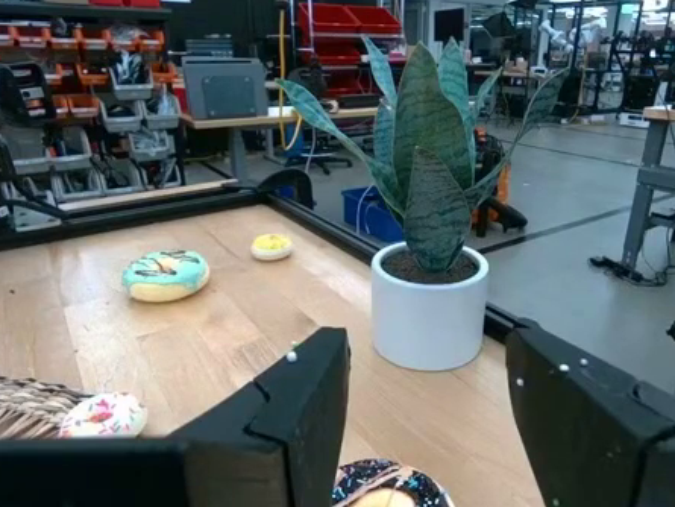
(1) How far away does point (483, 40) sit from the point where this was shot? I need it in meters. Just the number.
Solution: 4.947
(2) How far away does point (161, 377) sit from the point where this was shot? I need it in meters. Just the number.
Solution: 0.390
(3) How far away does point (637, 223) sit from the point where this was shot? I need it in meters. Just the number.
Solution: 2.335
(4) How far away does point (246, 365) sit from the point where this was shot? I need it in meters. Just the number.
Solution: 0.399
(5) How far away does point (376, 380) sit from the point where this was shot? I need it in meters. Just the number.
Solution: 0.374
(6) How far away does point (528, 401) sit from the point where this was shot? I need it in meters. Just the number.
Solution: 0.089
